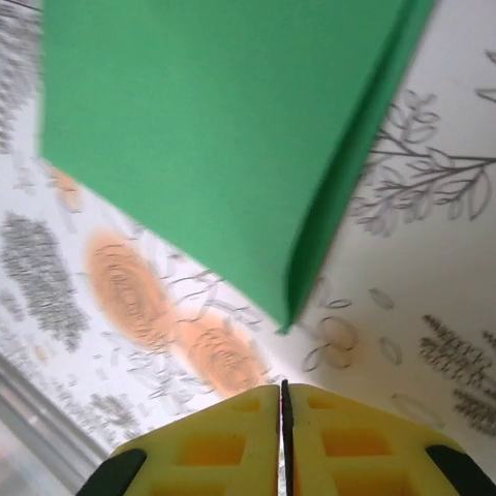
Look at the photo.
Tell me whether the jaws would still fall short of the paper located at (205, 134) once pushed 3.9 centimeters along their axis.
no

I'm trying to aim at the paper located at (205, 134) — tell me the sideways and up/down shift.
1.7 centimeters left / 5.7 centimeters up

